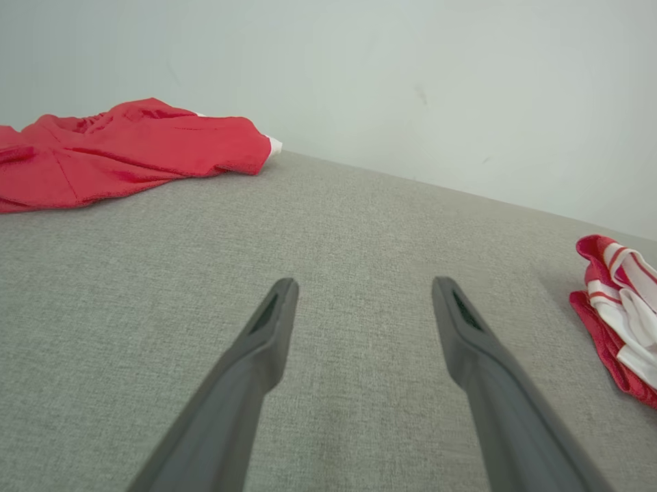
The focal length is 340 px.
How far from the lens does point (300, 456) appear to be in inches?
6.10

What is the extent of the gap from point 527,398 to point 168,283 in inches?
8.02

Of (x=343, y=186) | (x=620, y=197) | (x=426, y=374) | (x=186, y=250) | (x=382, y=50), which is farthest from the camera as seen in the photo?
(x=620, y=197)

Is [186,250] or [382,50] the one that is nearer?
[186,250]

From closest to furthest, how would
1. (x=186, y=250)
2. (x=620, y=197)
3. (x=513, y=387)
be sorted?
(x=513, y=387) → (x=186, y=250) → (x=620, y=197)

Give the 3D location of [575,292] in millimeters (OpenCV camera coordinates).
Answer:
(200, 38, 258)

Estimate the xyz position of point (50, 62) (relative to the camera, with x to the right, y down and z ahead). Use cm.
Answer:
(-48.9, -32.4, 59.6)

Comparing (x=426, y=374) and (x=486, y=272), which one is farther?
(x=486, y=272)

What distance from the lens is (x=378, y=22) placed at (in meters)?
0.510

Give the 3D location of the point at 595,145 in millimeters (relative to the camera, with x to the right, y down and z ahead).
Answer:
(503, -189, 585)

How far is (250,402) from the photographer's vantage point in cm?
6.9

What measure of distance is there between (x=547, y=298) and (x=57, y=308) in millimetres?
333

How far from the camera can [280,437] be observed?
0.522 feet

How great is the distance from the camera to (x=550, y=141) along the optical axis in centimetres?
59.0

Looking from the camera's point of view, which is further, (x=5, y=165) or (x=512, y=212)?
(x=512, y=212)

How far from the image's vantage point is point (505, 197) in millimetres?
661

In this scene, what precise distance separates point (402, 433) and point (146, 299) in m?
0.159

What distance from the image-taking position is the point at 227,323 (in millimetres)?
197

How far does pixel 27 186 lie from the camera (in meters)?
0.245

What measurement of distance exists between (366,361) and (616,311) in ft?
0.619

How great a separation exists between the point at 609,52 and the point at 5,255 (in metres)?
0.790

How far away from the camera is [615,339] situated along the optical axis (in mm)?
218

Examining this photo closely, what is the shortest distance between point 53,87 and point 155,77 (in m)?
0.203
